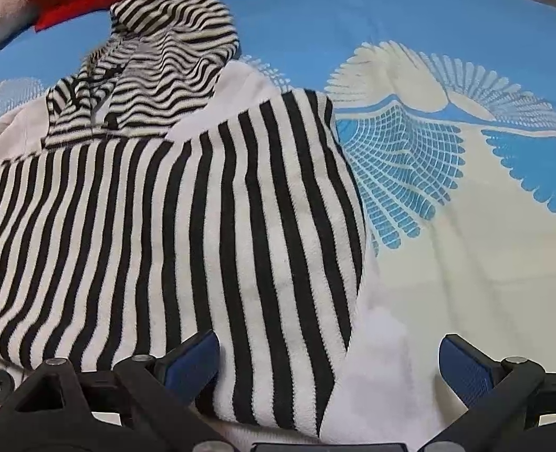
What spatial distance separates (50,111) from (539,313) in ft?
1.463

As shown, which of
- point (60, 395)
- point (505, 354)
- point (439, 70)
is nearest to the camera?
point (60, 395)

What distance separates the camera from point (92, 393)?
8.4cm

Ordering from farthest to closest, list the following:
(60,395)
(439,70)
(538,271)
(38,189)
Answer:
(439,70) → (38,189) → (538,271) → (60,395)

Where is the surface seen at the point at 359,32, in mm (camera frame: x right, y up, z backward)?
(99, 253, -462)

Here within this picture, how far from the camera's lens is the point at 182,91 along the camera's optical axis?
0.345 m

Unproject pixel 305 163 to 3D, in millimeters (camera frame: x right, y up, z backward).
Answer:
(16, 37, -228)

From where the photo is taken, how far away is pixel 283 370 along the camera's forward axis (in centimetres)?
15.5

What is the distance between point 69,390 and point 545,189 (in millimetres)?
315

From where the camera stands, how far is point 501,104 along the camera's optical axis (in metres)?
0.338

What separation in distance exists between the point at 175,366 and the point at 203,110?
0.259m

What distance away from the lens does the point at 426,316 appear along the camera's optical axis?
0.183 metres

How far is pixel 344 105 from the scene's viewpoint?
1.088ft

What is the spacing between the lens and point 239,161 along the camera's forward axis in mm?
243

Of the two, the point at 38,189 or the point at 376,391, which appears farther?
the point at 38,189

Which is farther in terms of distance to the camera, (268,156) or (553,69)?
(553,69)

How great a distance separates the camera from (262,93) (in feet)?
1.039

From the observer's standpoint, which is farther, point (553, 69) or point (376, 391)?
point (553, 69)

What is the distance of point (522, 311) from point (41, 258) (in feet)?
0.942

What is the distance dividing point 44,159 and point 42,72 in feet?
1.027

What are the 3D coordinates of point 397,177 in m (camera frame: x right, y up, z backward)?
(0.081, 0.034, -0.259)

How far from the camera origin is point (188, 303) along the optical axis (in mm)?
186

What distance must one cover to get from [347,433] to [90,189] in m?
0.217
